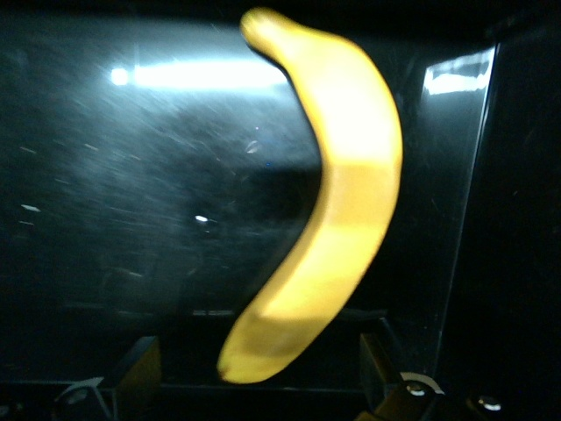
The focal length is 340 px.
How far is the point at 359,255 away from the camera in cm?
16.2

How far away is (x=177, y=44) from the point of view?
170 mm

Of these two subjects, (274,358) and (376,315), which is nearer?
(274,358)

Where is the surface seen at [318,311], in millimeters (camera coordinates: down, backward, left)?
(49, -170, -18)

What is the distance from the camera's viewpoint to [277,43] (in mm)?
159

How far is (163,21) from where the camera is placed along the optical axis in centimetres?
16.6

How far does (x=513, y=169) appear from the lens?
0.169m

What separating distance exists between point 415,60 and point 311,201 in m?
0.091

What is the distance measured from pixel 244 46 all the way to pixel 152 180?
0.085 m

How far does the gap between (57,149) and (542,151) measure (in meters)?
0.242

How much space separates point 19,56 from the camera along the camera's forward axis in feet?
0.557

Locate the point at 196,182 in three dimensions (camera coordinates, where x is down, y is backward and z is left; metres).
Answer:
(-0.017, -0.188, 0.048)

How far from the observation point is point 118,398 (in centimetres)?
11.4

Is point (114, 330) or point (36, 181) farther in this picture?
point (114, 330)

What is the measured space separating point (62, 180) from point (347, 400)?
21.7cm

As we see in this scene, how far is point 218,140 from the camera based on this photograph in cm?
18.2

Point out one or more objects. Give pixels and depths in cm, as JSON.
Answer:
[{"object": "banana", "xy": [342, 202], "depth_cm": 15.8}]

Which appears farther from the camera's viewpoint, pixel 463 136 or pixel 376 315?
pixel 376 315
